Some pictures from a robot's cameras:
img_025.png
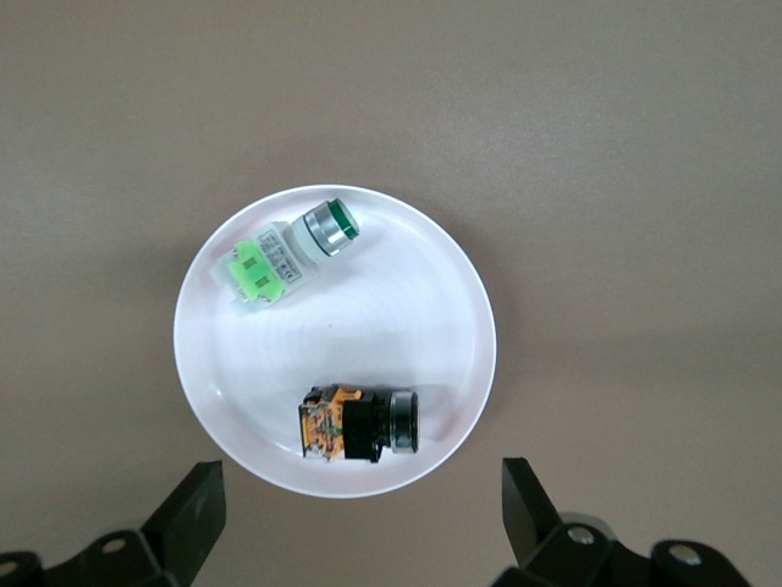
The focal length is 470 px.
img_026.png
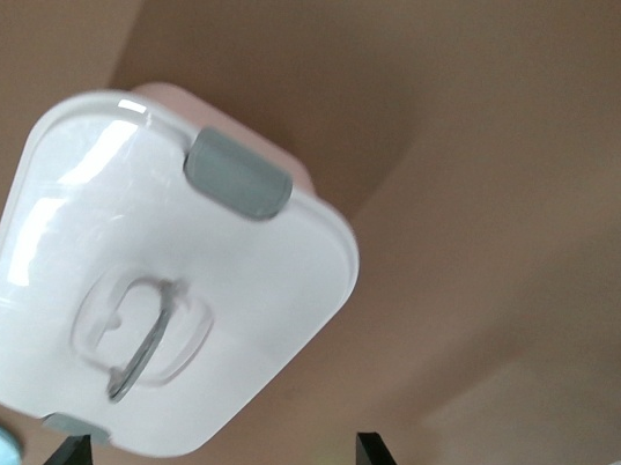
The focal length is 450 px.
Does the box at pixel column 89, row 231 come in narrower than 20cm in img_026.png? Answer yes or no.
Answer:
No.
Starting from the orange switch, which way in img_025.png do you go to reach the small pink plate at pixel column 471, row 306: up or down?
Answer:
Up.
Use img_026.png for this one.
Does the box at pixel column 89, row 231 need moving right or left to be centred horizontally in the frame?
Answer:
Right.
